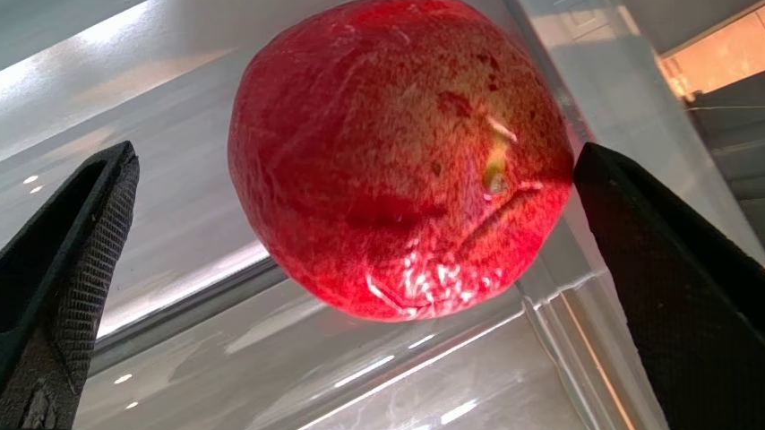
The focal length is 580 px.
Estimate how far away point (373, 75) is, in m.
0.104
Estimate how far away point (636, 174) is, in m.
0.104
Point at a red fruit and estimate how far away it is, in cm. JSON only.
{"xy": [403, 156], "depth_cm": 10.1}
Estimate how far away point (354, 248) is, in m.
0.106
